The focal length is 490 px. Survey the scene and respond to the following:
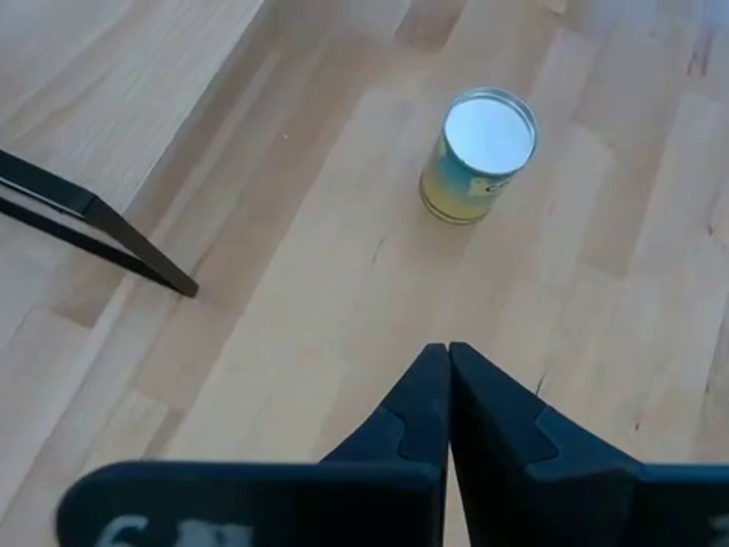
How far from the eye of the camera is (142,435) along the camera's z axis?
0.36m

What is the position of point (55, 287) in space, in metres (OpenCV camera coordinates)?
(-0.235, 0.011, 0.388)

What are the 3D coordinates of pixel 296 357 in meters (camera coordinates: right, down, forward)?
(-0.052, 0.065, 0.385)

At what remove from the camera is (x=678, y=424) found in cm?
38.9

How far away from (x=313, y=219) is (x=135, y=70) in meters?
0.18

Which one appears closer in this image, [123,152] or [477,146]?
[123,152]

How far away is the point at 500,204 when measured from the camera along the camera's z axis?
43.1 cm

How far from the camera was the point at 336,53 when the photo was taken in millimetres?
460

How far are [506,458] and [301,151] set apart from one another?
1.308 ft

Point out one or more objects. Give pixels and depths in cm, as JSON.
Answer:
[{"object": "central yellow-green silver-topped can", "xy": [479, 157], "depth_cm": 33.5}]

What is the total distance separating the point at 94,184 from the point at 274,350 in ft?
0.59

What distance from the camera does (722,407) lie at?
39.4 cm

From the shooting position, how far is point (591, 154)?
451 millimetres

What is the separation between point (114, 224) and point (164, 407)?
0.578 feet

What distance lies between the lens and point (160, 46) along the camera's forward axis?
0.919ft

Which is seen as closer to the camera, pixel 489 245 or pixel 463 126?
pixel 463 126

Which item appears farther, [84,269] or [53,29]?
[84,269]

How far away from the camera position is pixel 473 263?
415 mm
